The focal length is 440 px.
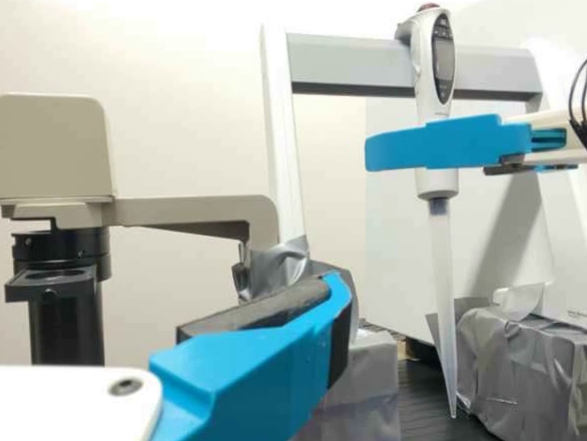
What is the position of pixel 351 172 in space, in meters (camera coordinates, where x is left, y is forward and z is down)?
(-0.133, 1.014, -0.110)

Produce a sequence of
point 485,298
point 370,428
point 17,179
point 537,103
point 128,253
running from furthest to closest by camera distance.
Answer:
point 128,253, point 485,298, point 537,103, point 370,428, point 17,179

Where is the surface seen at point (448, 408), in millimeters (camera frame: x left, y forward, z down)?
(-176, 503, 215)

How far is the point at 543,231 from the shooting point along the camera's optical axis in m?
0.474

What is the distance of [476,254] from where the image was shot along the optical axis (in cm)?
54.5

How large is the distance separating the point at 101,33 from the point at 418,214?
710 millimetres

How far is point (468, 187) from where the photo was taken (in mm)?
556

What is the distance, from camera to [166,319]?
102.5cm

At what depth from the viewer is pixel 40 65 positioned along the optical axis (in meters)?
0.853

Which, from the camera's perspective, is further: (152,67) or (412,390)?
(152,67)

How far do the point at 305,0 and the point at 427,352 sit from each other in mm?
766

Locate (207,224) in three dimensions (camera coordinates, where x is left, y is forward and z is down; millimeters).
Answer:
(65, 331, 3)

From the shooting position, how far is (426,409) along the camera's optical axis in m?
0.500

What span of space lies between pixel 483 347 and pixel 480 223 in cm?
15.8

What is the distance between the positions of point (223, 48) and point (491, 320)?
752mm

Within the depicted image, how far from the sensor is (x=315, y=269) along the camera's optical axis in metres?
0.323

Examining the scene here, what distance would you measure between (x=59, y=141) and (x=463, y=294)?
479 mm

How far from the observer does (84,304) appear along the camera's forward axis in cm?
30.3

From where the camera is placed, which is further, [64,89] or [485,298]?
[64,89]

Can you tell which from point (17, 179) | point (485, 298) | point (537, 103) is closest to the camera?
point (17, 179)

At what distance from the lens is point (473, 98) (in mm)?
436

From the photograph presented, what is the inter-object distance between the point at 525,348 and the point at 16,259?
0.418 metres

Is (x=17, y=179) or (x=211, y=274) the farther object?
(x=211, y=274)
